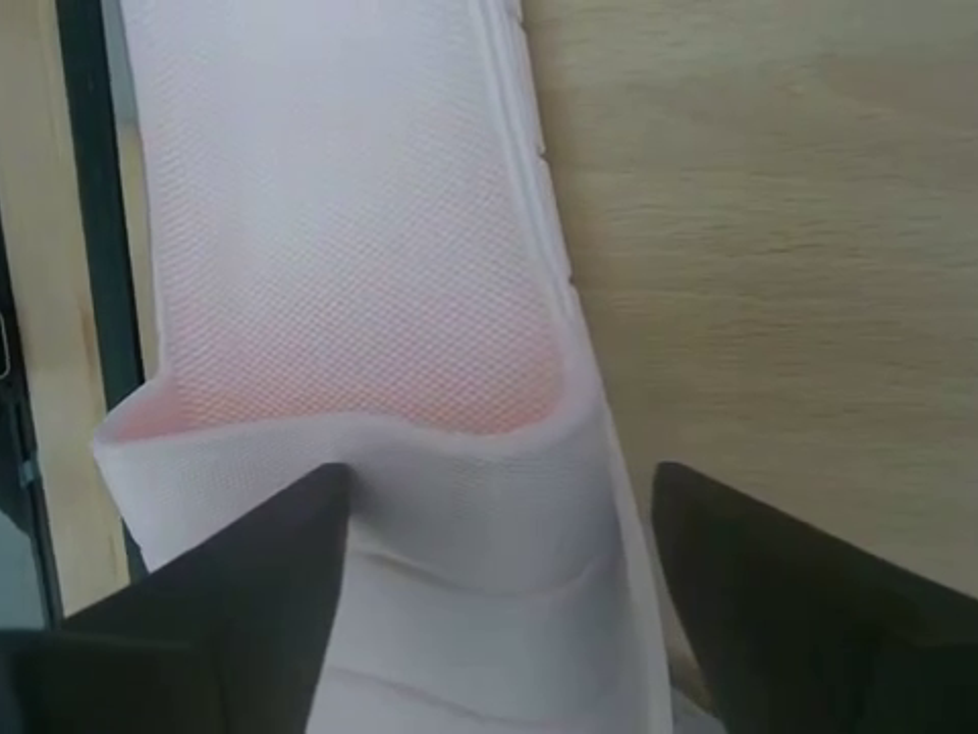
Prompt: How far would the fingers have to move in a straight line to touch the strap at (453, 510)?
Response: 13 mm

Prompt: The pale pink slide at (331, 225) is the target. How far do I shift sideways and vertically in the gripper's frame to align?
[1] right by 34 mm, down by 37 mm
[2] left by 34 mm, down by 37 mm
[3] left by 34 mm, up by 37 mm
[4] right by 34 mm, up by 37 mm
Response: 3

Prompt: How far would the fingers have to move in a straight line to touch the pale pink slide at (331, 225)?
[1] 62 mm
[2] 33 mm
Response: 1

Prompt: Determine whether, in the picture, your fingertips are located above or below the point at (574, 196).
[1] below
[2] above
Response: 1

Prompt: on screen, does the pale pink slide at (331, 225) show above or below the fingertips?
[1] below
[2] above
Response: 2

